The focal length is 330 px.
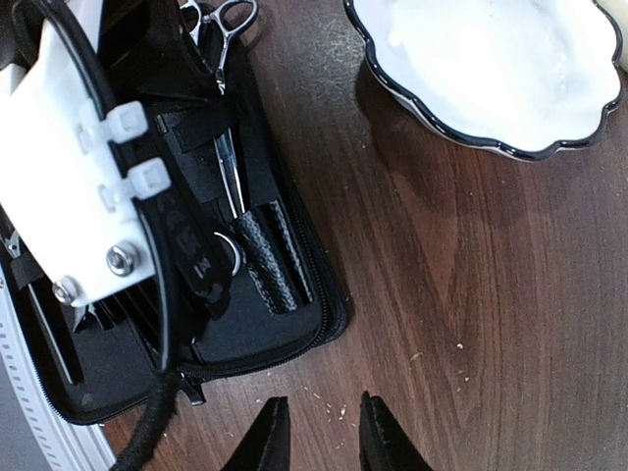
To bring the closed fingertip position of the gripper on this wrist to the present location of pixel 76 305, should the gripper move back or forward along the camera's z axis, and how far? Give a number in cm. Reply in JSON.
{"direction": "back", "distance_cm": 2.5}

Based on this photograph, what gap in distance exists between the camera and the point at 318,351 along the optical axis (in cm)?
17.2

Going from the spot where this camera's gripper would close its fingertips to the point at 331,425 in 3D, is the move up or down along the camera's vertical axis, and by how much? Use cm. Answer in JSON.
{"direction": "down", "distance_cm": 5.8}

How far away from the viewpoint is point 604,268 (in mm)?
147

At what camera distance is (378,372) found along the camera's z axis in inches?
6.61

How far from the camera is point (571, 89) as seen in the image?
108 millimetres

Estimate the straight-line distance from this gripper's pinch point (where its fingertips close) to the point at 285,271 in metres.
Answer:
0.080

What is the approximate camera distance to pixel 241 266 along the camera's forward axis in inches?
6.39

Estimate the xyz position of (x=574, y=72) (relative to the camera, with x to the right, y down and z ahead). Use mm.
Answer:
(116, -73, 107)

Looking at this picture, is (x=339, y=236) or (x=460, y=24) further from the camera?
(x=339, y=236)

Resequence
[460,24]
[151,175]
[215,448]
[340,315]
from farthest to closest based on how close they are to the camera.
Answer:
[215,448], [340,315], [460,24], [151,175]

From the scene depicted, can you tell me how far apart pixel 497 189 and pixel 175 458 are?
0.907ft

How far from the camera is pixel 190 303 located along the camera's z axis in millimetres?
74

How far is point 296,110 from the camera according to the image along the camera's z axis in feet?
0.549

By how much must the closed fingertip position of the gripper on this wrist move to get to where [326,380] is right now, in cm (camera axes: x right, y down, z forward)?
(0.2, 2.6, 8.0)

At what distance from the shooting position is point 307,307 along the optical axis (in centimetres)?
16.2

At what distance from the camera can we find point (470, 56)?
4.50 inches

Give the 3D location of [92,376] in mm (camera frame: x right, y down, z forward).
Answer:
(-145, 91, 166)

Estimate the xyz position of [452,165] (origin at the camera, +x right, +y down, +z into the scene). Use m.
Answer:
(0.068, -0.035, 0.158)

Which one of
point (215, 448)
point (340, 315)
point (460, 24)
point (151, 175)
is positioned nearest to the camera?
point (151, 175)

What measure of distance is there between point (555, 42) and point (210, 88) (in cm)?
16.3

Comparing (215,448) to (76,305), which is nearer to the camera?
(76,305)

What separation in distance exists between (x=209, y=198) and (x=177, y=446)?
0.582 ft

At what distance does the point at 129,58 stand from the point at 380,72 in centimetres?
8.9

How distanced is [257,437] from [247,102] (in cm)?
15.2

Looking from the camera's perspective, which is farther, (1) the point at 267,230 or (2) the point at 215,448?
(2) the point at 215,448

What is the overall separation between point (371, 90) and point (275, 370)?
161 millimetres
